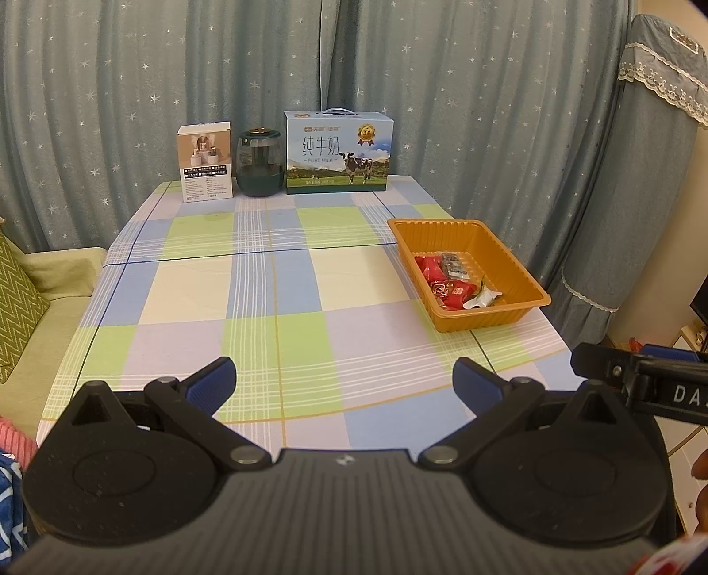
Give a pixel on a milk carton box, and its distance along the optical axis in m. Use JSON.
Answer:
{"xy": [339, 153], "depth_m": 0.800}

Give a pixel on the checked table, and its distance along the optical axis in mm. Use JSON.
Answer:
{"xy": [275, 283], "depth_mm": 545}

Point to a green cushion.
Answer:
(18,305)

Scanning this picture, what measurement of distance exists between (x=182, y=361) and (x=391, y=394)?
27.9 centimetres

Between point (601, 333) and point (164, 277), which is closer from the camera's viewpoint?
point (164, 277)

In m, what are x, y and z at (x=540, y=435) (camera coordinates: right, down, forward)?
(0.044, 0.035, 0.059)

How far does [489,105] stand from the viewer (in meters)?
1.018

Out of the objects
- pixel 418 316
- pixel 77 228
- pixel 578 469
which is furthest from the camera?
pixel 77 228

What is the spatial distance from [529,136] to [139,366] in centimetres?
142.8

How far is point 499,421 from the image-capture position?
69 millimetres

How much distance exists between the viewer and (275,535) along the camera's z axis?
0.129 ft

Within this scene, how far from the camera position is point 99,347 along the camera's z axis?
15.23 inches

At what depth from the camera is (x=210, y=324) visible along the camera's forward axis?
0.458m

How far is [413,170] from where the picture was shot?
1.091m

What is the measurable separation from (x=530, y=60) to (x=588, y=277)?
3.105ft

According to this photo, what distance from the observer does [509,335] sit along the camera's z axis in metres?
0.479

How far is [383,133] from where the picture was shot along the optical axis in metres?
0.793

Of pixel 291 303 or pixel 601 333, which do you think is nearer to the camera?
pixel 291 303

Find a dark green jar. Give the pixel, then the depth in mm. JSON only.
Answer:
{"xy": [260, 162], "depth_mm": 768}

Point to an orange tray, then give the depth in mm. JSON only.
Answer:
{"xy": [518, 272], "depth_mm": 524}

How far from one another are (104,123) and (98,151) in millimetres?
92

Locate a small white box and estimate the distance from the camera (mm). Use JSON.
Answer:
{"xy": [206, 162], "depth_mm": 725}

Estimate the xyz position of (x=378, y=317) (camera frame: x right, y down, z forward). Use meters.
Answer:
(0.050, 0.057, 0.500)
